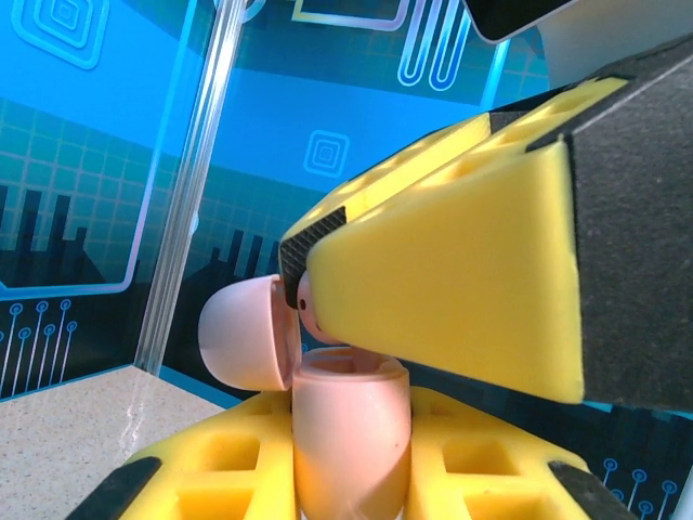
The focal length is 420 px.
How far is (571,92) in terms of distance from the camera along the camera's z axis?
0.251ft

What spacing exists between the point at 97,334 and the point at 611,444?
0.836m

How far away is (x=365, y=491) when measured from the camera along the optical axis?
0.064 m

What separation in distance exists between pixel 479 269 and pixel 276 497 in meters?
0.041

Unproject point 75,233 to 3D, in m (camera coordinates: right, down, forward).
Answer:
(-0.419, -0.040, 0.645)

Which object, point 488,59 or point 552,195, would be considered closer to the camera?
point 552,195

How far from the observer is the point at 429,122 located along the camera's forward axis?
68.2 centimetres

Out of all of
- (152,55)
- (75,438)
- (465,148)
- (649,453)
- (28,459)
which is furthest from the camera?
(152,55)

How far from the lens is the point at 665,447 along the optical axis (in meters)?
0.575

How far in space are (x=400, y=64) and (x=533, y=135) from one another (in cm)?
70.5

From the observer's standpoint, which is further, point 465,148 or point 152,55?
point 152,55

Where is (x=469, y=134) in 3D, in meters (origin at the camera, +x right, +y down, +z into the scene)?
(0.029, -0.029, 0.098)

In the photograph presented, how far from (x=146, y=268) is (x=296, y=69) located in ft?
1.514

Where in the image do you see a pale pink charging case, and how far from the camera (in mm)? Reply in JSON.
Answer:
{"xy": [349, 416], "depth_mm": 64}

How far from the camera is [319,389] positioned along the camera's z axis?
0.066m

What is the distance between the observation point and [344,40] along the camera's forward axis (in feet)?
2.385

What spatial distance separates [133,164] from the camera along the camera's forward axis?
707mm

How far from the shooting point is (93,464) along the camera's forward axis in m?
0.507
